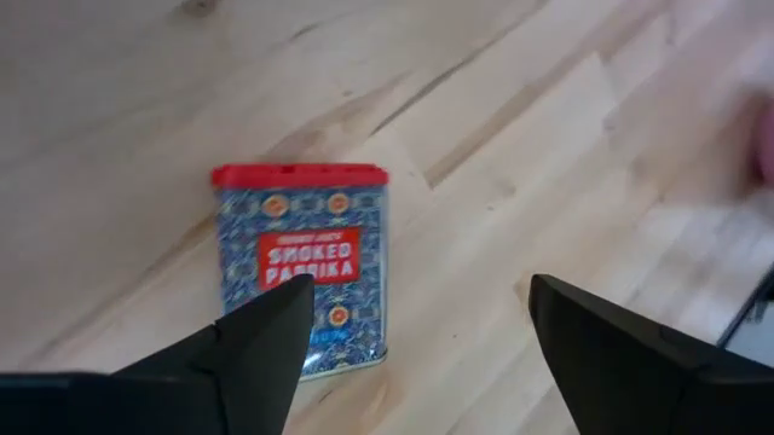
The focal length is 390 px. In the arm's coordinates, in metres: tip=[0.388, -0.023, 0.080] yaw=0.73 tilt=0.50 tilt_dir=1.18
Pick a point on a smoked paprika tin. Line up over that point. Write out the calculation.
Smoked paprika tin: at (302, 213)
Where the gripper would land: (361, 255)
Offset right in the picture ~ -0.022 m
Offset up in the picture ~ 0.017 m
Picture right, in the arm's axes = (cos(yaw), sin(yaw)) = (cos(0.73), sin(0.73)) = (0.745, 0.667)
Picture up, in the arm's axes = (-sin(yaw), cos(yaw)) = (-0.667, 0.745)
Move = offset right * picture right + offset up * picture up = -0.022 * (0.745, 0.667) + 0.017 * (-0.667, 0.745) = (-0.028, -0.002) m
Target = tip + move = (0.388, -0.023) + (-0.028, -0.002) = (0.360, -0.025) m
Distance to move = sqrt((-0.028)**2 + (-0.002)**2) = 0.028 m
Lined up before the move (within 0.02 m)? 0.028 >= 0.02, so no
